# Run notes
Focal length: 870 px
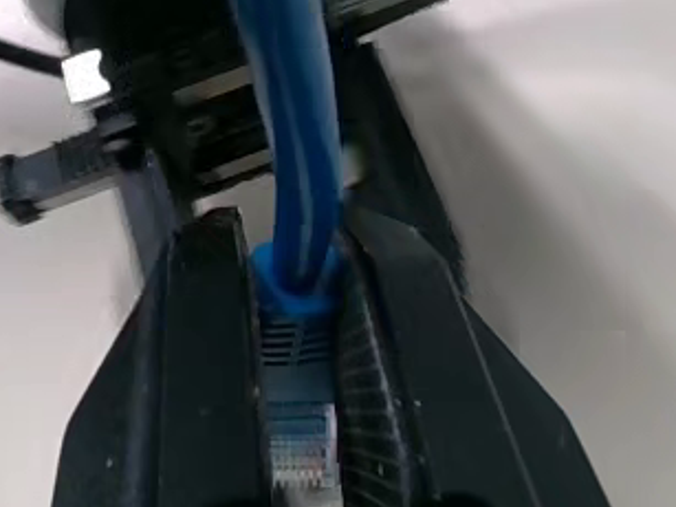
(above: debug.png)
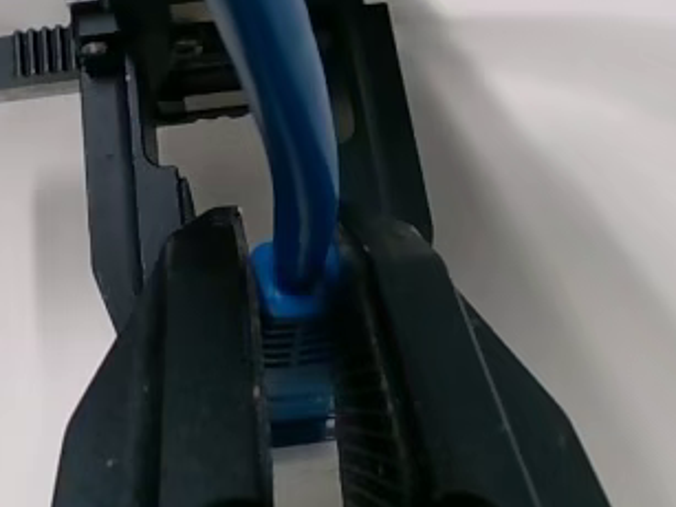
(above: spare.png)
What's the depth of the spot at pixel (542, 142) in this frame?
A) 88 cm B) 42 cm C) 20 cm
C) 20 cm
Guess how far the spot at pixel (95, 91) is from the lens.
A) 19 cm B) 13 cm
B) 13 cm
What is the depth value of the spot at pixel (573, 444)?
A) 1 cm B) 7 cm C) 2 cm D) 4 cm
B) 7 cm
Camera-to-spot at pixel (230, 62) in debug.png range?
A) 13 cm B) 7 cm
A) 13 cm
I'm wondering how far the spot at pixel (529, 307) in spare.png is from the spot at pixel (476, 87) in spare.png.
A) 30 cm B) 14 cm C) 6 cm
C) 6 cm
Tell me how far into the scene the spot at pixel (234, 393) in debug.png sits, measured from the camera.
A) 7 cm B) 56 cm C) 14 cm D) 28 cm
A) 7 cm
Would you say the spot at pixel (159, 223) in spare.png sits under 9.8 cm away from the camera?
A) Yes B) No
B) No
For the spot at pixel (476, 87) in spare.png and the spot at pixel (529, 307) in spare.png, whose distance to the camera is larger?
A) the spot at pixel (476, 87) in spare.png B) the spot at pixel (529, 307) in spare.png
A) the spot at pixel (476, 87) in spare.png
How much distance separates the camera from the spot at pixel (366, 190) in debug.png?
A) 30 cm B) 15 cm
B) 15 cm
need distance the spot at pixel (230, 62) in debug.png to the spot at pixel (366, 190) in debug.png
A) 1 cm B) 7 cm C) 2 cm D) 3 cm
D) 3 cm
